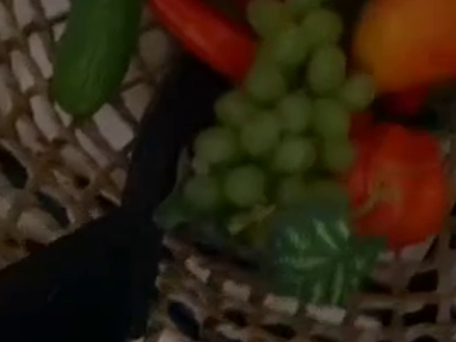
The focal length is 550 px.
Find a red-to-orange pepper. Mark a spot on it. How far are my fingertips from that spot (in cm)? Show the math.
Where the fingertips would meet: at (320, 233), depth ≈ 11.0 cm
Red-to-orange pepper: at (215, 38), depth ≈ 27.5 cm
Forward = object depth - fingertip depth = 27.5 - 11.0 = 16.5 cm
Right of the fingertips ≈ -3.7 cm
Down from the fingertips ≈ -6.9 cm
Distance = √(forward² + right² + down²) = √(16.5² + (-3.7)² + (-6.9)²) = 18.3 cm
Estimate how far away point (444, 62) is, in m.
0.262
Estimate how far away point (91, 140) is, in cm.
28.0
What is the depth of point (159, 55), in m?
0.305
